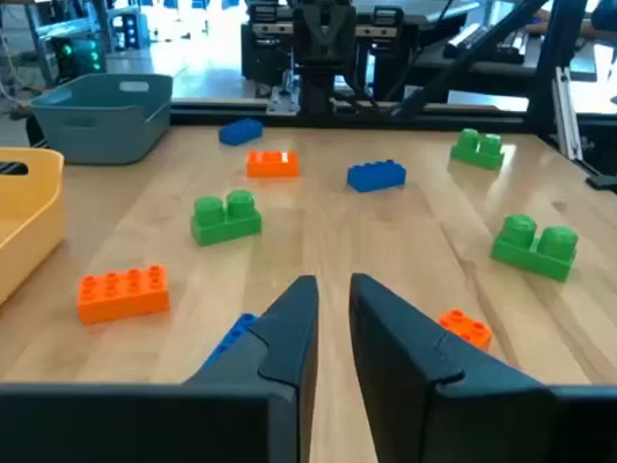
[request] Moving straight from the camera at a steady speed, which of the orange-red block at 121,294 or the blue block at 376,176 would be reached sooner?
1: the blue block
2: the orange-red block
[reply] 2
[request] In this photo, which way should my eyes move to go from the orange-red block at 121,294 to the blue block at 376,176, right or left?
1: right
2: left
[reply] 1
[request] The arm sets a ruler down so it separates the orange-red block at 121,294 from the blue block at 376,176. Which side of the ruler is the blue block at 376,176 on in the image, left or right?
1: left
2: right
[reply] 2
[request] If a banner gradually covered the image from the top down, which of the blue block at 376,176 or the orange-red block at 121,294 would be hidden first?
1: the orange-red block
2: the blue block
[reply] 2
